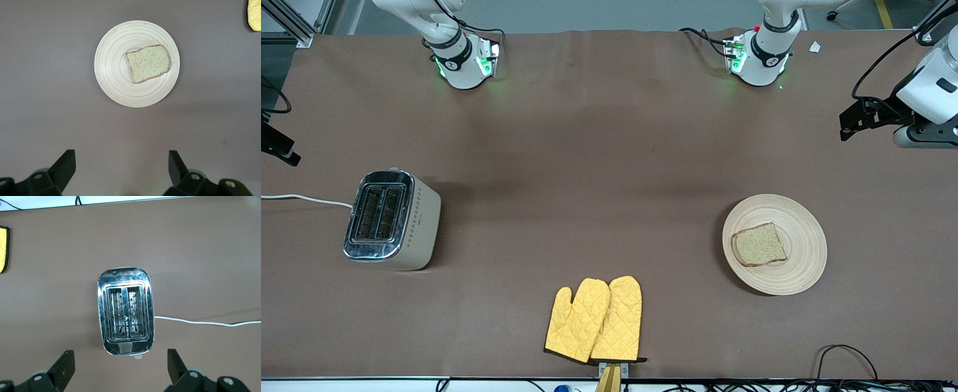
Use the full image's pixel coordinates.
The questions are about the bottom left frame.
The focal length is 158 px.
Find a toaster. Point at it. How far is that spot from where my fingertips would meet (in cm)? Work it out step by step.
Where the fingertips would meet: pixel (120, 352), depth: about 16.4 cm
Toaster: pixel (125, 314), depth: about 44.5 cm
Forward = object depth - fingertip depth = 44.5 - 16.4 = 28.1 cm
Right of the fingertips: about -0.5 cm
Down from the fingertips: about -0.4 cm
Straight-line distance = sqrt(forward^2 + right^2 + down^2) = sqrt(28.1^2 + (-0.5)^2 + (-0.4)^2) = 28.1 cm
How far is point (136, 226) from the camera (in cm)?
61.7
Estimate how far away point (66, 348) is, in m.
0.622
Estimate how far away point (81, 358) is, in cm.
62.3
